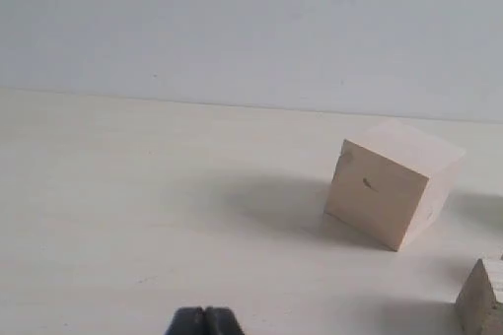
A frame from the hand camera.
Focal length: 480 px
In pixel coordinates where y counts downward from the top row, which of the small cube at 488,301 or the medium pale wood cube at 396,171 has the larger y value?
the small cube
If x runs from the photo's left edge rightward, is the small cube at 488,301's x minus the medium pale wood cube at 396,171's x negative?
no
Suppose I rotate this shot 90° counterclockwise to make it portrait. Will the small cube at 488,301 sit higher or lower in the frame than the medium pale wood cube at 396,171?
higher
